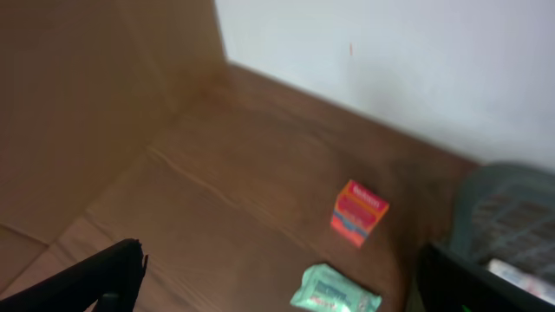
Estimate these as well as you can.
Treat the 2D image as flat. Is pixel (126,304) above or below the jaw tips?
Pixel (126,304) appears below the jaw tips in the 2D image.
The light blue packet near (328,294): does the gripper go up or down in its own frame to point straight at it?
To aim directly at the light blue packet near (328,294), the end effector must shift, in its own frame, down.
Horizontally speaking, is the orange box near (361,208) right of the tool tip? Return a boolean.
true
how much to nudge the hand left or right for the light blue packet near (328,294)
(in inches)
For the light blue packet near (328,294): 3.1 in to the right.
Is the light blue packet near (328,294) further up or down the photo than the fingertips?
The light blue packet near (328,294) is further down in the photo.
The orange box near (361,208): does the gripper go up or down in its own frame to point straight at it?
To aim directly at the orange box near (361,208), the end effector must shift, in its own frame, down.
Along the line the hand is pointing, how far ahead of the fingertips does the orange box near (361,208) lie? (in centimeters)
Roughly 27.5 cm ahead of the tips.
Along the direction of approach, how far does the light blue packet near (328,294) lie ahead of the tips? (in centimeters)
24.1 cm in the pointing direction.
